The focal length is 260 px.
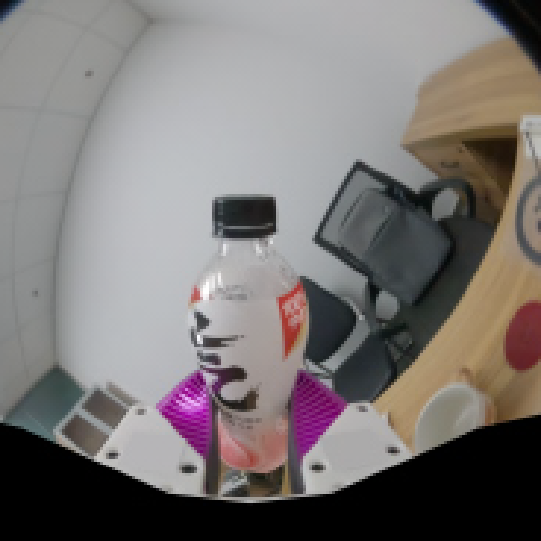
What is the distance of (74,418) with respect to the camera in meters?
1.442

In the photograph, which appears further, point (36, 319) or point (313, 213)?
point (36, 319)

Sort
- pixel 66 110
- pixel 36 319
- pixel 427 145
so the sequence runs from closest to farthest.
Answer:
pixel 427 145 → pixel 66 110 → pixel 36 319

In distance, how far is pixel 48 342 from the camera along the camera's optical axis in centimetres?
186.8

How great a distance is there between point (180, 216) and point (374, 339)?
126.8 cm

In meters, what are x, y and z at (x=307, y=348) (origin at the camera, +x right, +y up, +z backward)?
(0.201, -0.415, -1.326)

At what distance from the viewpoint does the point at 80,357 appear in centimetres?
197.3

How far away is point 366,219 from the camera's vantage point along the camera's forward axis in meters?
0.894

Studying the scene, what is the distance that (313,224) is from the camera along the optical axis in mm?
1408

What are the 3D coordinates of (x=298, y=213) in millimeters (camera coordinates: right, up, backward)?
(157, 316, -1394)

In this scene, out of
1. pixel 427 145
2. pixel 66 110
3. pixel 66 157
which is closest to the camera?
pixel 427 145

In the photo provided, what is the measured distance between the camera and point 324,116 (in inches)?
47.55

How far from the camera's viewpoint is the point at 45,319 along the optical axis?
174.0 cm

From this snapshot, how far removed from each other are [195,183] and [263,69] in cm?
81.1

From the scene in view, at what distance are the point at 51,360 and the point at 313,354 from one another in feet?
9.465

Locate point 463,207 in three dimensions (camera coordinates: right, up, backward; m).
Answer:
(1.268, 0.404, -1.273)

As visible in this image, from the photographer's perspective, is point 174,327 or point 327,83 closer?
point 327,83

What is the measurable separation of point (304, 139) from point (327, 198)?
350 millimetres

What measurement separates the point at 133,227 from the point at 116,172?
1.352 feet

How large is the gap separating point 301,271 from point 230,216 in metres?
1.424

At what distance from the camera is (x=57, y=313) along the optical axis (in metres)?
1.849

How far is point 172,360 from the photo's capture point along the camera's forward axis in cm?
181.1

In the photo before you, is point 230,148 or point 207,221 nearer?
point 230,148
